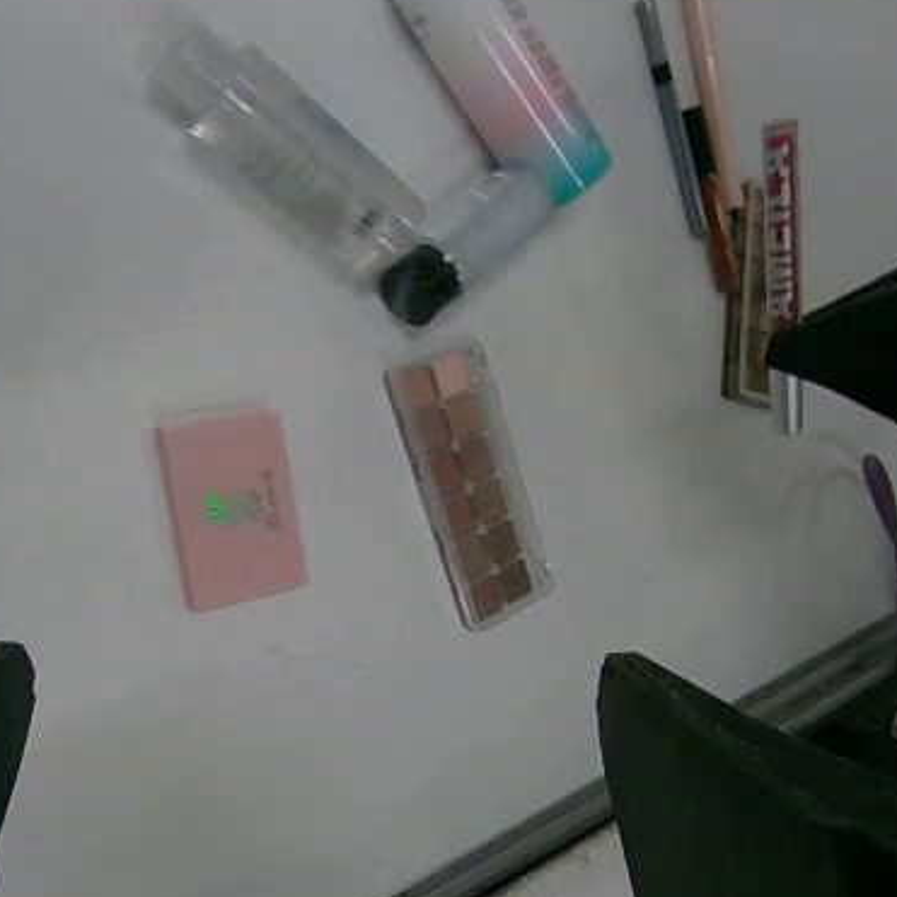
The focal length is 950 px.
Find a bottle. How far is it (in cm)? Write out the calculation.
Position in the image: (238, 102)
Endpoints: (170, 47), (407, 249)
Size in pixels = √((407 − 170)² + (249 − 47)²) = 311 px
Actual size ≈ 11.7 cm
Distance = focal length × actual size ÷ size in pixels = 950 × 11.7 ÷ 311 = 35.7 cm
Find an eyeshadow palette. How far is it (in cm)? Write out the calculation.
Position in the image: (441, 397)
Endpoints: (431, 358), (510, 612)
Size in pixels = √((510 − 431)² + (612 − 358)²) = 266 px
Actual size ≈ 12.7 cm
Distance = focal length × actual size ÷ size in pixels = 950 × 12.7 ÷ 266 = 45.4 cm
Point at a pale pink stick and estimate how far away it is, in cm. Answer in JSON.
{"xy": [726, 163], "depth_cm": 53.7}
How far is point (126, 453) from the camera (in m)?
0.361
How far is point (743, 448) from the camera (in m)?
0.556
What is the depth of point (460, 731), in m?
0.449
